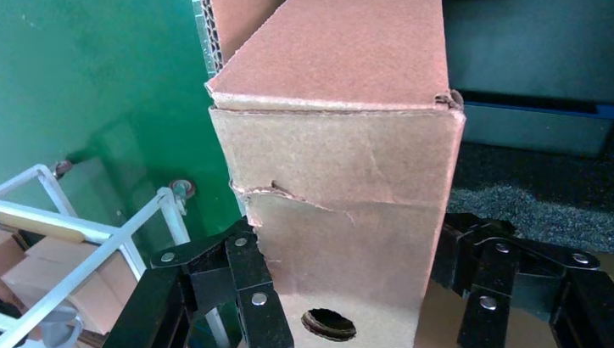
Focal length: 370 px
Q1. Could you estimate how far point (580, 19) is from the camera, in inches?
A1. about 11.5in

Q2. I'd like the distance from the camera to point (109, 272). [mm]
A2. about 1190mm

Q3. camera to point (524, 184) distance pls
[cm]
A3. about 29.8cm

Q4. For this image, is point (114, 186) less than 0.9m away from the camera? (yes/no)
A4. no

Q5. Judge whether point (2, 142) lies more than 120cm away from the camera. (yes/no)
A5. yes

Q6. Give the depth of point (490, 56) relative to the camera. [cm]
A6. about 33.2cm

